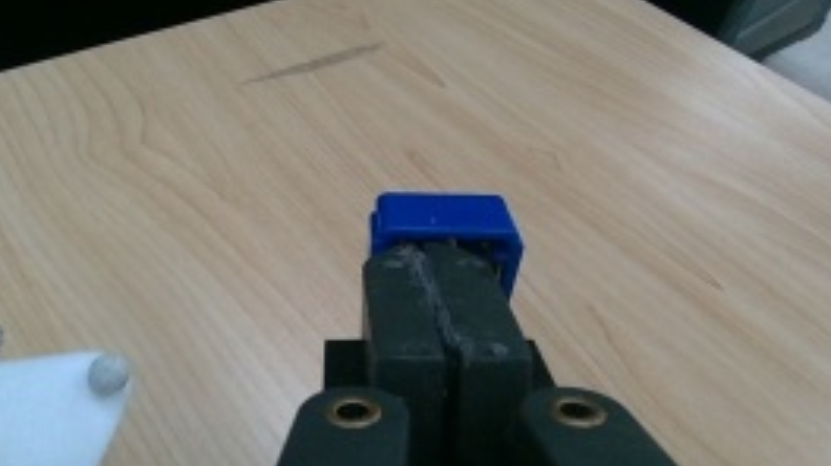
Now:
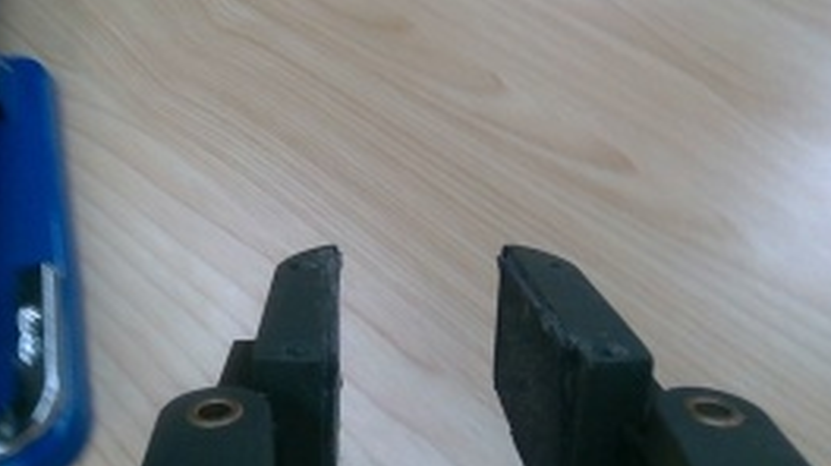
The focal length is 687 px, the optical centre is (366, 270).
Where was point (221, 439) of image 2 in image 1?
on the gripper
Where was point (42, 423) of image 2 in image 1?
out of view
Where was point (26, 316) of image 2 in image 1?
out of view
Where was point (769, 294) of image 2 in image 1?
out of view
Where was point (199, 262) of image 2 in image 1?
out of view
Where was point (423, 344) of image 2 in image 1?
out of view
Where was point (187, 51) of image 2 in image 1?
out of view
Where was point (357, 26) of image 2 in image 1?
out of view
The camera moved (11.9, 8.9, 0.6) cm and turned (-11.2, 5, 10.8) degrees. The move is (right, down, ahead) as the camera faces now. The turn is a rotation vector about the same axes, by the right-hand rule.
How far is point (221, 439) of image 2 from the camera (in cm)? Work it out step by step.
In image 1: it moves with the camera, so can't triangulate
Depth by eye ≈ 6.8 cm
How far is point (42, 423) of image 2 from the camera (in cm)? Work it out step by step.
In image 1: out of view, so can't triangulate
Depth by eye ≈ 15.1 cm
